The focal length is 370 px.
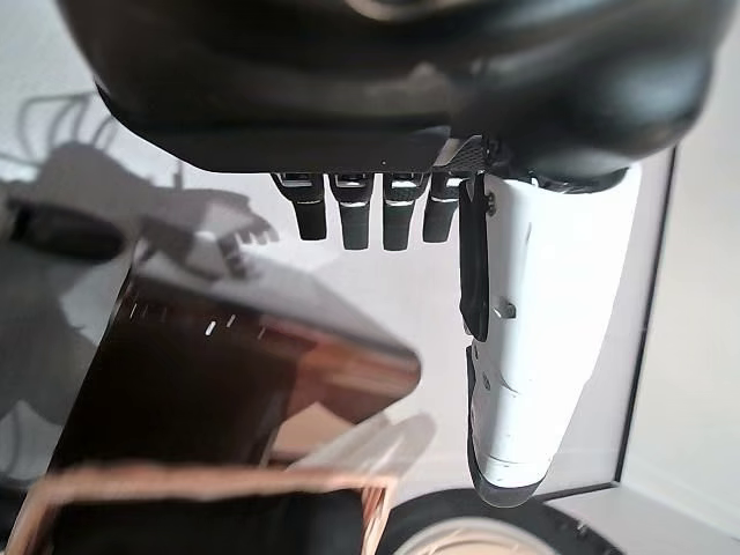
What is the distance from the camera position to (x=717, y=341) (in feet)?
4.817

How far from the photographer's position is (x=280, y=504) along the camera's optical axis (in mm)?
289

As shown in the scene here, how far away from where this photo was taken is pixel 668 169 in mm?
1716

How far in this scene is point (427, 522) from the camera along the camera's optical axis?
1.645 ft

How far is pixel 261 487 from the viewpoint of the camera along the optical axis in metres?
0.277

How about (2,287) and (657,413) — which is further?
(657,413)

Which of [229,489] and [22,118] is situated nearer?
[229,489]

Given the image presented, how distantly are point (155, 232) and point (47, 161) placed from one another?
5.79 inches

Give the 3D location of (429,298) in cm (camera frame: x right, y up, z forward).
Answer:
(12.0, -6.4, 91.5)

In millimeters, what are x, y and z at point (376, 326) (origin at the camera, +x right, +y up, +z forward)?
(-9, -119, 829)

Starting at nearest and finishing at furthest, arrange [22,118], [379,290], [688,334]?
[22,118] → [379,290] → [688,334]

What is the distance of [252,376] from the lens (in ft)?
1.022

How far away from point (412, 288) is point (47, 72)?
27.65 inches

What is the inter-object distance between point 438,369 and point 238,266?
57.5 centimetres

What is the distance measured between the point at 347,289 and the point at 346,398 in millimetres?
407

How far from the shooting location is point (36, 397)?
1.644ft

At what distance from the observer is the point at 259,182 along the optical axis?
2.089 ft

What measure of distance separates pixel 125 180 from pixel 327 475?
1.579ft

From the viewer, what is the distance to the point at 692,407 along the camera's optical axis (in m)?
1.509

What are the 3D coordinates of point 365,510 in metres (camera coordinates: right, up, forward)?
(-0.014, -0.226, 0.357)

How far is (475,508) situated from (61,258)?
65.4cm

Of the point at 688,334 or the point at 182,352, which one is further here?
the point at 688,334

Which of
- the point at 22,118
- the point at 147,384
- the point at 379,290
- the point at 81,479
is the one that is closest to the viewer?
the point at 81,479
